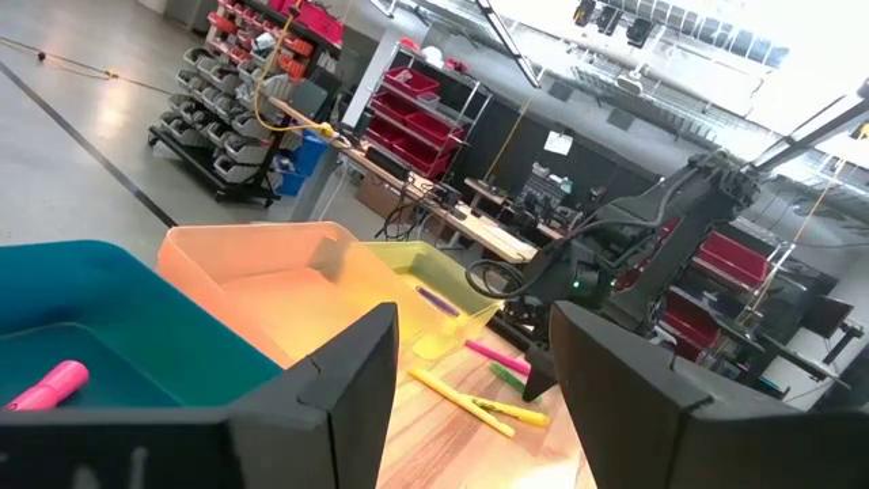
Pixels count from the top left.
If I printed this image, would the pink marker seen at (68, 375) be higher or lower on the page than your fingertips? In the image, the pink marker seen at (68, 375) appears lower than the fingertips.
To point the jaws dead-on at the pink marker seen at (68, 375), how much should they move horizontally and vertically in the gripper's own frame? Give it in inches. You'd move 9.1 inches left and 4.1 inches down.
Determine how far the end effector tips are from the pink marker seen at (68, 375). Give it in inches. roughly 11.0 inches
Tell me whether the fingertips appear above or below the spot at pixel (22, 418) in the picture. The fingertips appear above the spot at pixel (22, 418) in the picture.
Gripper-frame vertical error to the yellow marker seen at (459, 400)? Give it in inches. Move 10.8 inches down.
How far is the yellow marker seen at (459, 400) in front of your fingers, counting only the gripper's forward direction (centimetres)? 31.1 centimetres or so.
